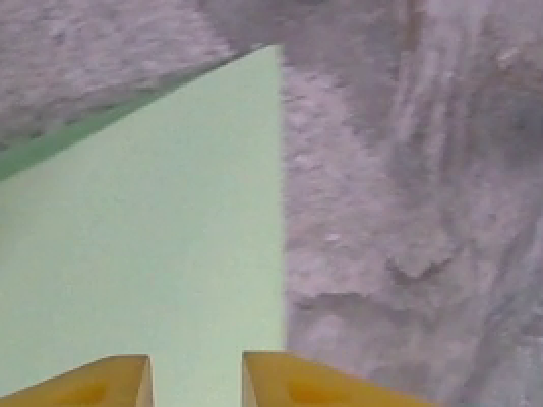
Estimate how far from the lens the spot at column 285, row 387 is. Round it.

8 centimetres.

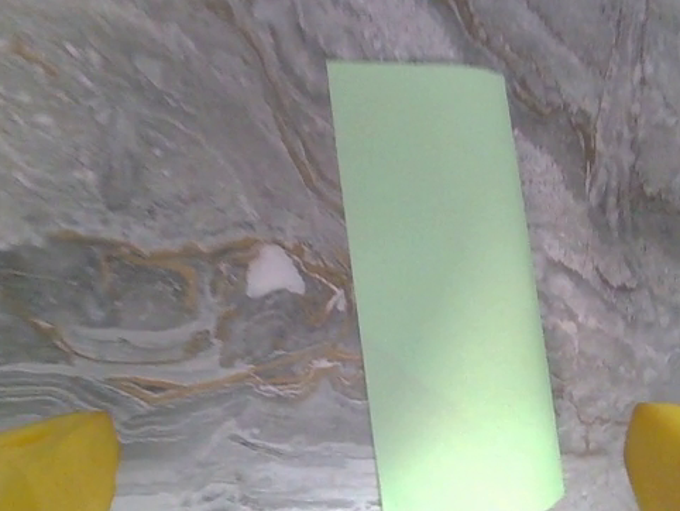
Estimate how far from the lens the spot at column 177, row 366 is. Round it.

17 centimetres.

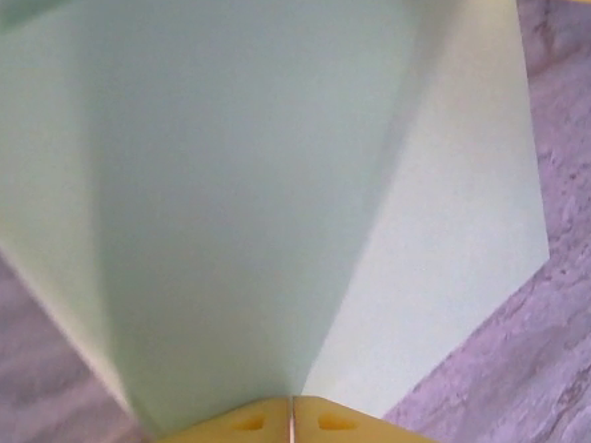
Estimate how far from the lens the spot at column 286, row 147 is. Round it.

8 centimetres.

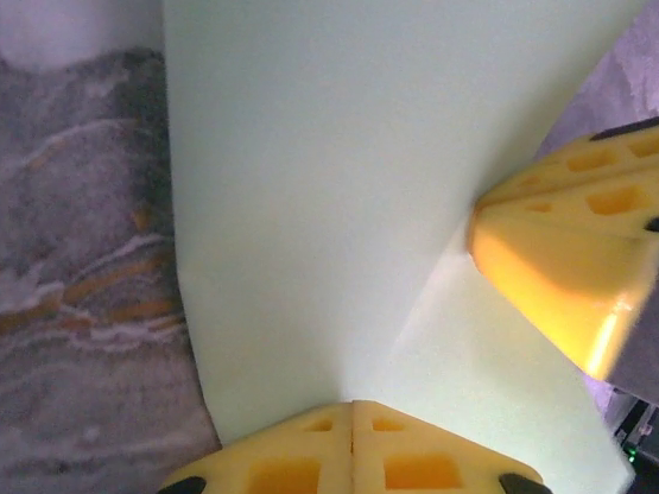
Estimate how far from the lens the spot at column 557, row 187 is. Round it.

10 centimetres.

